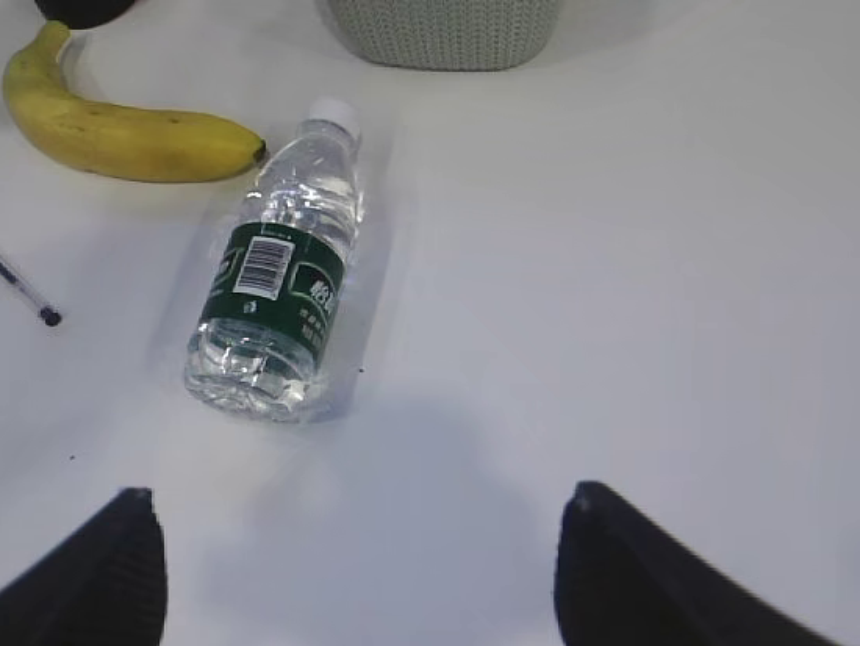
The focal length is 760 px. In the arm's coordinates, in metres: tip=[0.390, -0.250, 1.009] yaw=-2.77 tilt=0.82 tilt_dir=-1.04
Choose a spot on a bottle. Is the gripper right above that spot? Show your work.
Bottle: pixel (279, 274)
Going straight down, the gripper lands at: (435, 597)
Error right in the image ≈ -0.063 m
Error up in the image ≈ 0.142 m
Image right, in the arm's axes = (cos(yaw), sin(yaw)) = (cos(-2.77), sin(-2.77)) = (-0.932, -0.363)
Image up, in the arm's axes = (-sin(yaw), cos(yaw)) = (0.363, -0.932)
Move = error right × image right + error up × image up = -0.063 × (-0.932, -0.363) + 0.142 × (0.363, -0.932) = (0.110, -0.109) m
New position = tip + move = (0.390, -0.250) + (0.110, -0.109) = (0.500, -0.359) m
Length of the move = √(0.110² + (-0.109)²) = 0.155 m
Lined up (within 0.02 m)? 0.155 ≥ 0.02, so no
